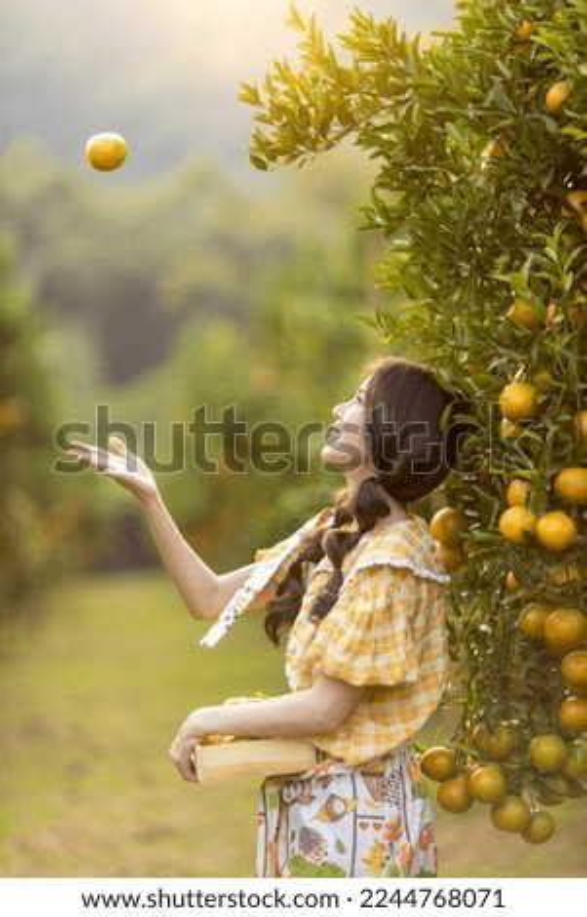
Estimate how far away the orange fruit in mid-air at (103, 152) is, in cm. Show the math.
Endpoints: (84, 152), (128, 152)
True size ≈ 8.8 cm
Size in the image = 128 - 84 = 44 px
Focal length ≈ 2870 px
Depth = focal length × true size / size in the image = 2870 × 8.8 / 44 = 574.0 cm
